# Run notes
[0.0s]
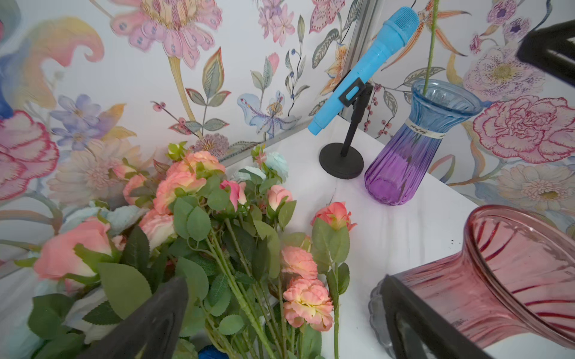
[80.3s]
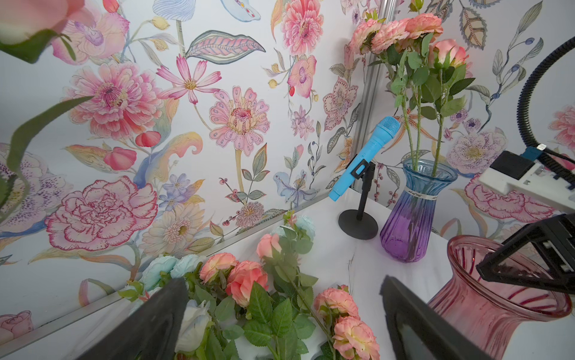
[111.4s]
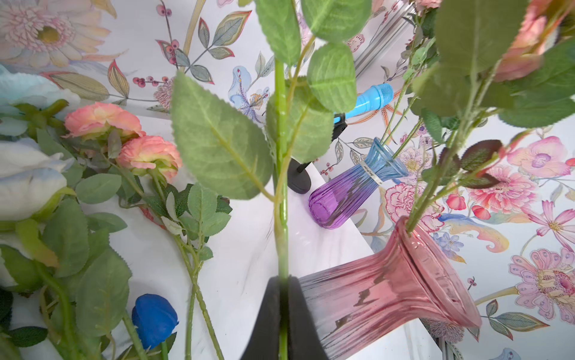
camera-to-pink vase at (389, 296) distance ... 19.2 centimeters.
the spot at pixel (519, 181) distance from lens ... 47.3 centimeters.
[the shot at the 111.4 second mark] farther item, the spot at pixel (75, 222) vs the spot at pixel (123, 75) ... The spot at pixel (123, 75).
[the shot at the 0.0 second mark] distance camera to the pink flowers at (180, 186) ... 27.7 centimeters.
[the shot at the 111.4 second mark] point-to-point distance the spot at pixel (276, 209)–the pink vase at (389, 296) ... 17.5 centimeters.
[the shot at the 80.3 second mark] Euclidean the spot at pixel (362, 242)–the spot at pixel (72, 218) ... 61.0 centimeters.
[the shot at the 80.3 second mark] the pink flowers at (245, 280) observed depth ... 34.4 centimeters.
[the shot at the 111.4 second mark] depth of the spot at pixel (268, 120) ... 8.2 centimeters.
